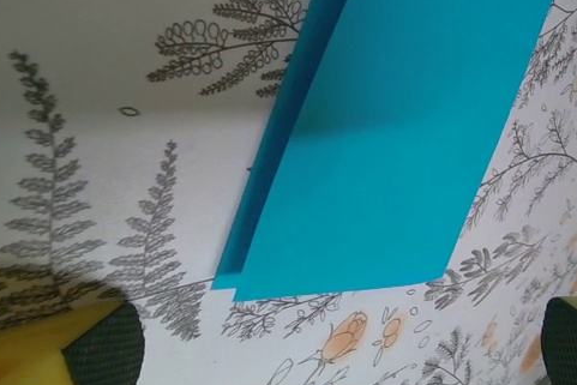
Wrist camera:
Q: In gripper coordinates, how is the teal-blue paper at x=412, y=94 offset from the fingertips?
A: right 2.0 cm / up 2.9 cm / forward 5.2 cm
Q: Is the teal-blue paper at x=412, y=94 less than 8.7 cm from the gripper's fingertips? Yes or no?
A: yes
